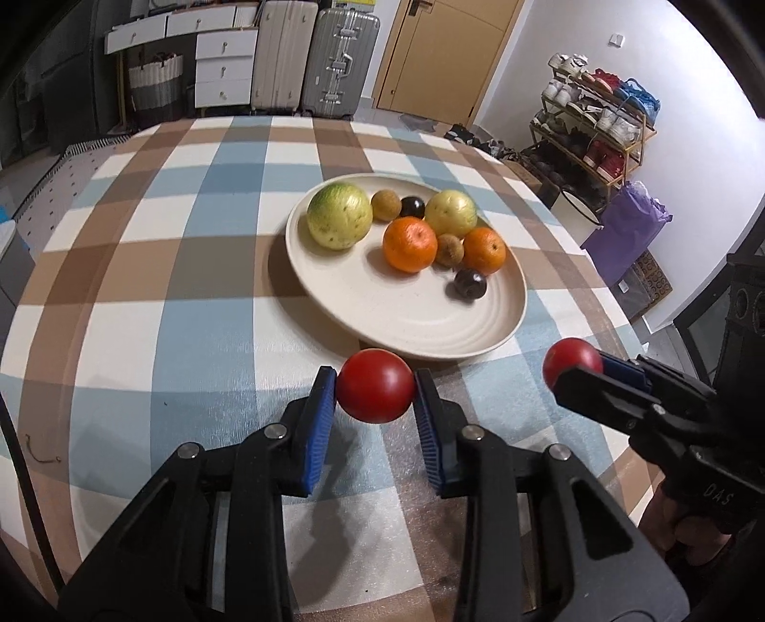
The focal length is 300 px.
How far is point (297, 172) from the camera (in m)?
0.295
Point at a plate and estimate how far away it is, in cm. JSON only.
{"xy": [418, 316], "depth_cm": 20.8}
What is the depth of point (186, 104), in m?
1.240
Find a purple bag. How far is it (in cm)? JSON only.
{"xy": [612, 247], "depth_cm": 102.1}
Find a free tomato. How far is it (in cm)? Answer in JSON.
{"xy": [376, 383], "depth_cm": 11.0}
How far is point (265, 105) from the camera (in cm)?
135.8
